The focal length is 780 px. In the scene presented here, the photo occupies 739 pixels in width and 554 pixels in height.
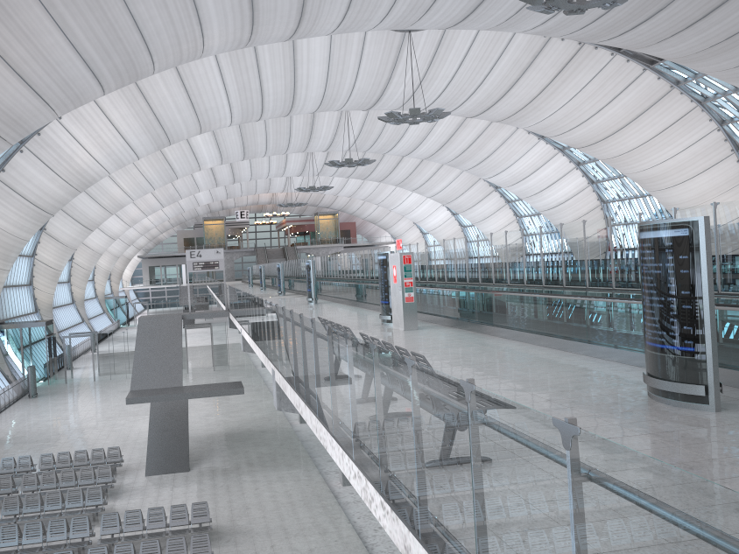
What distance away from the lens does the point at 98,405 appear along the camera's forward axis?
40.3 metres

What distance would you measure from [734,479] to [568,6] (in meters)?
21.5

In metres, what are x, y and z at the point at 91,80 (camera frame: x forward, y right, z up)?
(28.32, -10.25, 7.23)

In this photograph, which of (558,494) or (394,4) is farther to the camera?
(394,4)

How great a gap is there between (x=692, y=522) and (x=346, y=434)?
487 cm

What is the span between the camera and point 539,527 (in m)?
2.86

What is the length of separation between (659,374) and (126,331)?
48932mm

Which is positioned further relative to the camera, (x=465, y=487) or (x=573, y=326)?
(x=573, y=326)

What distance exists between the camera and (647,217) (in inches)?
513

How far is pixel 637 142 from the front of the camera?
51674 millimetres

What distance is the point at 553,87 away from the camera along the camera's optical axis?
4823 cm

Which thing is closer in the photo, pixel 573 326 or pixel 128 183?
pixel 573 326

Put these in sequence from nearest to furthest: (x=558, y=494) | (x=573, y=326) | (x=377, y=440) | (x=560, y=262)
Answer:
(x=558, y=494) → (x=377, y=440) → (x=573, y=326) → (x=560, y=262)

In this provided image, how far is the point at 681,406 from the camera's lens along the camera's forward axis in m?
7.80

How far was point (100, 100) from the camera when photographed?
40.5m

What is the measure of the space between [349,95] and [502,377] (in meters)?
40.0

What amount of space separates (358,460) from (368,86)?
43.0 metres

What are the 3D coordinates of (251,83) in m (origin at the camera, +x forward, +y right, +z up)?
(44.02, -6.72, 11.04)

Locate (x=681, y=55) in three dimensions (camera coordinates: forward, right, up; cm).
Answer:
(3711, 1487, 1056)

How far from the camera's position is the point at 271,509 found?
70.0 feet

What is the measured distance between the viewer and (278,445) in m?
28.9

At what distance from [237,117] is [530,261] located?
111 ft

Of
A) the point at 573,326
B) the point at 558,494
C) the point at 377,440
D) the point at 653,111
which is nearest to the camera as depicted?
the point at 558,494
